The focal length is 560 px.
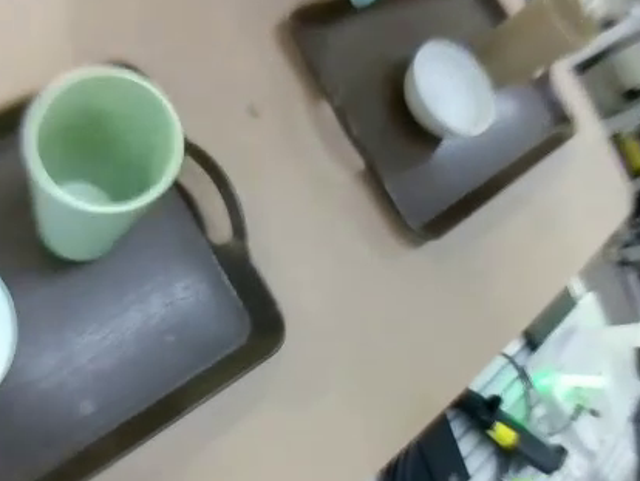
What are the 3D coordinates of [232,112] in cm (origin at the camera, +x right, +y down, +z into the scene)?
(-8.8, -13.2, 55.7)

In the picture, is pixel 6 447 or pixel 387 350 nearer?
pixel 6 447

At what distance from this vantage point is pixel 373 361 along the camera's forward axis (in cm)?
59.0

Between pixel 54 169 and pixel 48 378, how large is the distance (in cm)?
15.8

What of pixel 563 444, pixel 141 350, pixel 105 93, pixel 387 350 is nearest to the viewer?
pixel 105 93

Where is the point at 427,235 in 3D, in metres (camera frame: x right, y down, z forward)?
(0.121, -0.006, 0.626)

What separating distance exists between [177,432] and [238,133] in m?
0.294

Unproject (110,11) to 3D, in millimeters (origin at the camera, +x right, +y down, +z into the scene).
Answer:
(-202, -231, 498)

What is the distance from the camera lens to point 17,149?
0.411 meters

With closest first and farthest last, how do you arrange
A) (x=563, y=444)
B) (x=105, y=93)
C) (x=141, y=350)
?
(x=105, y=93)
(x=141, y=350)
(x=563, y=444)

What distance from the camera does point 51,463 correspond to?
1.201 feet

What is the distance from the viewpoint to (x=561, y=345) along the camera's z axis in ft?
2.870

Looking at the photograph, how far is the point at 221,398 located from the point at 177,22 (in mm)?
378

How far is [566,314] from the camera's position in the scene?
895mm

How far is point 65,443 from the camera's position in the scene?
1.238 ft

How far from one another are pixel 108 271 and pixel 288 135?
244 millimetres

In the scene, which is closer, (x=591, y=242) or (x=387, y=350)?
(x=387, y=350)

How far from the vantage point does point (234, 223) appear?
20.66 inches

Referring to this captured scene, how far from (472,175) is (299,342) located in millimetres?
317

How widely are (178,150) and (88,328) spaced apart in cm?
18.7

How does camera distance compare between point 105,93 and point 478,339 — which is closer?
point 105,93

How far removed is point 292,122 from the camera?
1.947ft

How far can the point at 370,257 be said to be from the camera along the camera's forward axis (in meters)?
0.622
